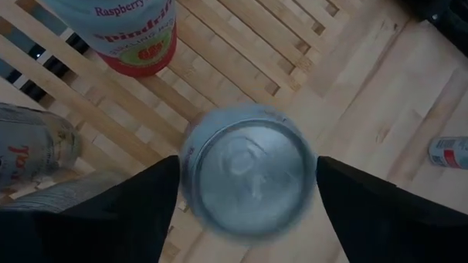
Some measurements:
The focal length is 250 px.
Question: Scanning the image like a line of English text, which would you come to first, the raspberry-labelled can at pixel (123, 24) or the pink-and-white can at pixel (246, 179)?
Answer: The raspberry-labelled can.

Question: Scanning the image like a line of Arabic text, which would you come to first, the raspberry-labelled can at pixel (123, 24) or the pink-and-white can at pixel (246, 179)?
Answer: The pink-and-white can.

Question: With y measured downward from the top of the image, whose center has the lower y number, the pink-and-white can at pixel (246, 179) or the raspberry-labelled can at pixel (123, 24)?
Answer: The raspberry-labelled can.

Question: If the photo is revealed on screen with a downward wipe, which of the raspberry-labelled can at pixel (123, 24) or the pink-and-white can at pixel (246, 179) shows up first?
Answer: The raspberry-labelled can.

